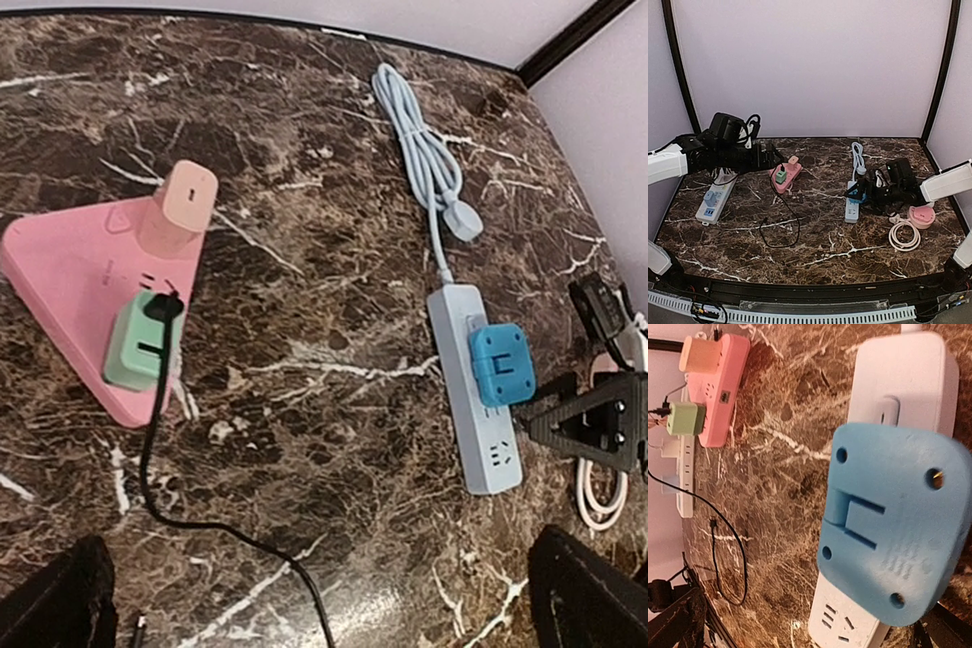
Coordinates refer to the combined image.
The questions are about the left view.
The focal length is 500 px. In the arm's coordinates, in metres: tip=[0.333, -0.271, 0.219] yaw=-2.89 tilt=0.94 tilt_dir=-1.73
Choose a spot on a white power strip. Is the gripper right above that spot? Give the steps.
White power strip: pixel (482, 453)
Going straight down, the gripper lands at: (152, 524)
Error right in the picture: about 0.235 m
Error up in the picture: about 0.048 m
Picture right, in the arm's axes = (cos(yaw), sin(yaw)) = (cos(-2.89), sin(-2.89)) = (-0.969, -0.249)
Picture up, in the arm's axes = (-sin(yaw), cos(yaw)) = (0.249, -0.969)
Move = error right * picture right + error up * picture up = 0.235 * (-0.969, -0.249) + 0.048 * (0.249, -0.969) = (-0.216, -0.105) m
Goal = tip + move = (0.333, -0.271) + (-0.216, -0.105) = (0.117, -0.376) m
Length of the move = sqrt((-0.216)^2 + (-0.105)^2) = 0.240 m
Lined up (within 0.02 m)? 0.240 >= 0.02, so no
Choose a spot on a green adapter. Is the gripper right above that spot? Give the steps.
Green adapter: pixel (136, 340)
Going straight down, the gripper lands at: (152, 524)
Error right in the picture: about -0.027 m
Error up in the picture: about 0.085 m
Picture right, in the arm's axes = (cos(yaw), sin(yaw)) = (cos(-2.89), sin(-2.89)) = (-0.969, -0.249)
Picture up, in the arm's axes = (-sin(yaw), cos(yaw)) = (0.249, -0.969)
Move = error right * picture right + error up * picture up = -0.027 * (-0.969, -0.249) + 0.085 * (0.249, -0.969) = (0.047, -0.076) m
Goal = tip + move = (0.333, -0.271) + (0.047, -0.076) = (0.380, -0.347) m
Length of the move = sqrt(0.047^2 + (-0.076)^2) = 0.089 m
Lined up (within 0.02 m)? 0.089 >= 0.02, so no
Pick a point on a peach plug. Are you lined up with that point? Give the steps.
Peach plug: pixel (185, 197)
Going straight down, the gripper lands at: (152, 524)
Error right in the picture: about -0.011 m (as if seen from straight overhead; perspective puts the point's pixel right of the landing spot)
Error up in the picture: about 0.170 m
Picture right, in the arm's axes = (cos(yaw), sin(yaw)) = (cos(-2.89), sin(-2.89)) = (-0.969, -0.249)
Picture up, in the arm's axes = (-sin(yaw), cos(yaw)) = (0.249, -0.969)
Move = error right * picture right + error up * picture up = -0.011 * (-0.969, -0.249) + 0.170 * (0.249, -0.969) = (0.053, -0.162) m
Goal = tip + move = (0.333, -0.271) + (0.053, -0.162) = (0.386, -0.433) m
Length of the move = sqrt(0.053^2 + (-0.162)^2) = 0.170 m
Lined up (within 0.02 m)? 0.170 >= 0.02, so no
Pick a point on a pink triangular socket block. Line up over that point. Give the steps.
Pink triangular socket block: pixel (78, 288)
Going straight down, the gripper lands at: (152, 524)
Error right in the picture: about -0.059 m
Error up in the picture: about 0.121 m
Picture right, in the arm's axes = (cos(yaw), sin(yaw)) = (cos(-2.89), sin(-2.89)) = (-0.969, -0.249)
Picture up, in the arm's axes = (-sin(yaw), cos(yaw)) = (0.249, -0.969)
Move = error right * picture right + error up * picture up = -0.059 * (-0.969, -0.249) + 0.121 * (0.249, -0.969) = (0.087, -0.103) m
Goal = tip + move = (0.333, -0.271) + (0.087, -0.103) = (0.420, -0.374) m
Length of the move = sqrt(0.087^2 + (-0.103)^2) = 0.135 m
Already lined up (within 0.02 m)? 0.135 >= 0.02, so no
